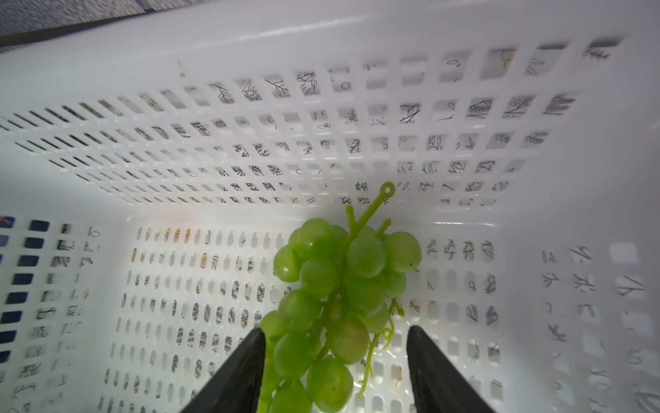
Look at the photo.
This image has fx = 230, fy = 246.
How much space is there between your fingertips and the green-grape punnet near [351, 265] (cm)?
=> I estimate 2.9 cm.
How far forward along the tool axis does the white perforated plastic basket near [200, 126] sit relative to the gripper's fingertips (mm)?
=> Roughly 39 mm.
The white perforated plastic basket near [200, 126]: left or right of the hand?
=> For the white perforated plastic basket near [200, 126], it's left.
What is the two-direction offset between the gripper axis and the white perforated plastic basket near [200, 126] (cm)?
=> To center the white perforated plastic basket near [200, 126] on the tool axis, the gripper moves 5.7 cm left and 7.3 cm up.
